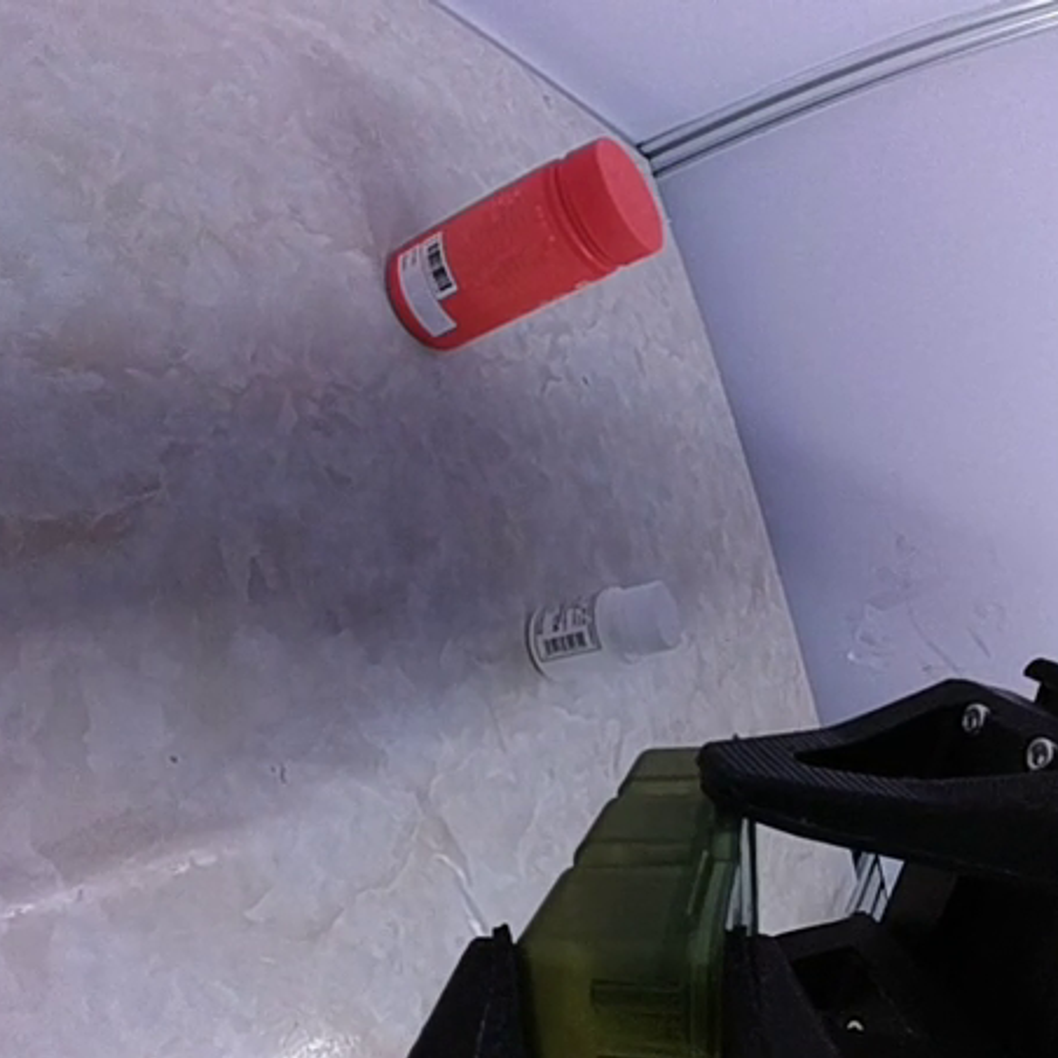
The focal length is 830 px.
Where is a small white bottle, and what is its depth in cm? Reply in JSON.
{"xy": [602, 630], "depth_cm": 33.5}
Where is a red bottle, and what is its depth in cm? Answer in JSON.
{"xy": [576, 221], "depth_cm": 28.8}
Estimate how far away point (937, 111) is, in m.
0.671
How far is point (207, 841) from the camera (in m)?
0.194
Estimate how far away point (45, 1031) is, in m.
0.136
